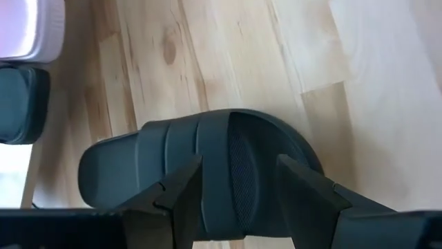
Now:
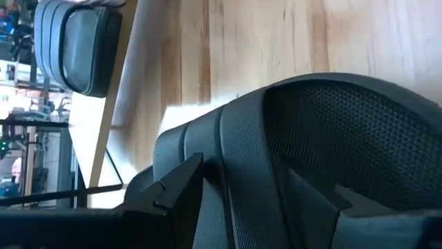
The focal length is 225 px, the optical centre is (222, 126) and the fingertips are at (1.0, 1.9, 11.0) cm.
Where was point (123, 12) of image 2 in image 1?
[48, 70]
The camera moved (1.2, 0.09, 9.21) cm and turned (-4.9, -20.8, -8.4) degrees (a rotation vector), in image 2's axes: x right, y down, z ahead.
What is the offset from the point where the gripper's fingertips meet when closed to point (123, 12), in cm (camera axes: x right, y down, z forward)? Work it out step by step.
Same point in image 1: (48, 70)
Lens distortion: small
With the camera's turn undone = (48, 70) rotated by (4.9, 20.8, 8.4) degrees = (160, 45)
Shift in x = 160 - 123 = 37 px
Pixels from centre = 160 - 222 = -62 px
Depth = (focal length * move right - pixels from centre * move ahead) / shift = (225 * 1.2 - (-62) * 9.21) / 37 = (270 - (-571.02)) / 37 = 841.02 / 37 = 22.7 cm
Right of the camera ≈ -10.2 cm
Down from the camera ≈ -11.6 cm
Offset = (right, down, depth) - fingertips = (-10.2, -11.6, 22.7) - (1.0, 1.9, 11.0) = (-11.2, -13.5, 11.7) cm
Would closing now pinch that exact spot? no
